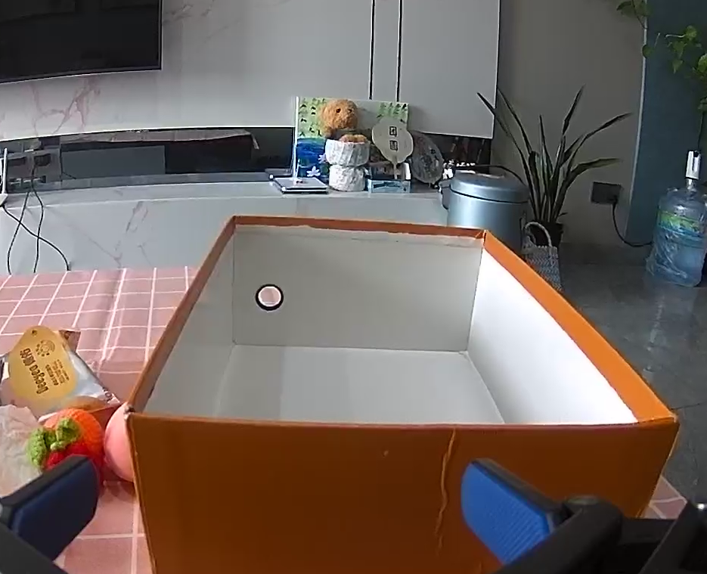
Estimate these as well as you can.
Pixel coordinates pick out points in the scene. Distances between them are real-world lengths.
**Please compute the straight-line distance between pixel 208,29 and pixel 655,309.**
183.6 centimetres

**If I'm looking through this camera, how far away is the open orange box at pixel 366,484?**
18.9 centimetres

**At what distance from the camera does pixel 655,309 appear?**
190.1 centimetres

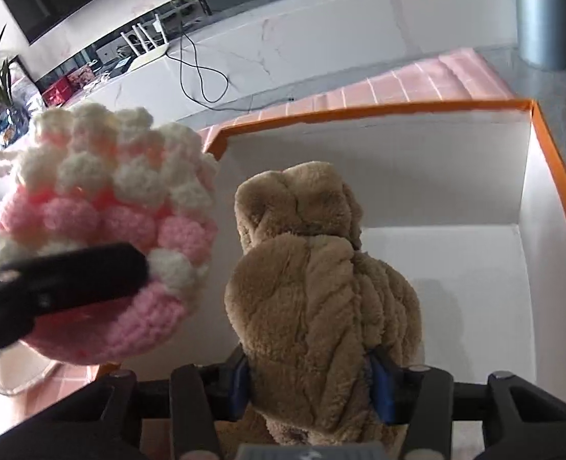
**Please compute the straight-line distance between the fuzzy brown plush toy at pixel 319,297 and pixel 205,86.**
155.2 centimetres

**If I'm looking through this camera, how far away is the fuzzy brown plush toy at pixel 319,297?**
11.5 centimetres

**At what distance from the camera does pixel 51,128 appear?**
12.0 centimetres

